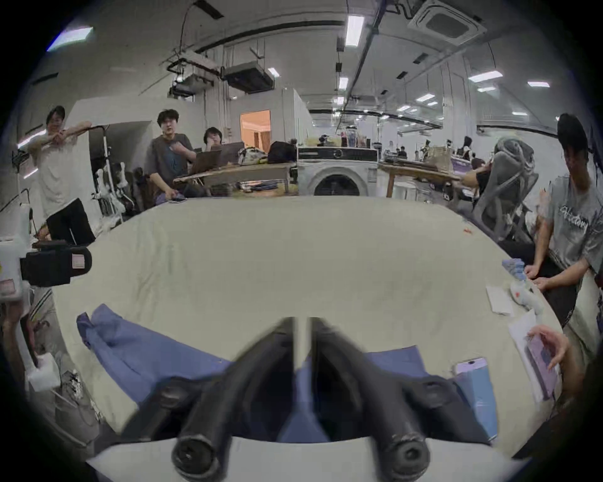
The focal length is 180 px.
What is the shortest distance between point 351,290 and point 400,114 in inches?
357.44

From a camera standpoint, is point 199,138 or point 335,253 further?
point 199,138

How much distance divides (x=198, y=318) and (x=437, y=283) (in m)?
0.489

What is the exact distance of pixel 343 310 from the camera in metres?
0.286

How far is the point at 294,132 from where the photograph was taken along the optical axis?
5298mm

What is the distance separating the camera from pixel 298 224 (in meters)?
0.621

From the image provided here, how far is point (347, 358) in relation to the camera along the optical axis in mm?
68

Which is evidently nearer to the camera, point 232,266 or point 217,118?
point 232,266

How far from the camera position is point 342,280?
35.5 cm

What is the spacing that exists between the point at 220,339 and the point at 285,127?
20.889 feet

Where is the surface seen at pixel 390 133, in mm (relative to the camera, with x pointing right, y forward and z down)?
(3890, 6256, -4693)

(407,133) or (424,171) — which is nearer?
(424,171)

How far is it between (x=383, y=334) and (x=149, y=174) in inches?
76.51

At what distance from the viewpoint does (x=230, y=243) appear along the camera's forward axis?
0.508m

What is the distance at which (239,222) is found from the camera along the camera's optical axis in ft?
2.174

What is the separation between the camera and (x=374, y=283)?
0.339 m

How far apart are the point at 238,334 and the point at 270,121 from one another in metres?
6.483

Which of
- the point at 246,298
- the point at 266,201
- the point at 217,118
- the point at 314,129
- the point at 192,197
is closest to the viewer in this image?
the point at 246,298

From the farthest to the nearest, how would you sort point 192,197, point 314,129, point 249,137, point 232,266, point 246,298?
point 314,129, point 249,137, point 192,197, point 232,266, point 246,298

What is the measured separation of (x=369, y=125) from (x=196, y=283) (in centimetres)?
865.7

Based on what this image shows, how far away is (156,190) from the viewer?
4.323 ft

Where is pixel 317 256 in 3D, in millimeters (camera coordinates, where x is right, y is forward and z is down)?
(41, 441, 37)

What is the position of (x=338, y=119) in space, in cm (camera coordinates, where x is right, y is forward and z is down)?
(160.5, 654.8, -532.3)
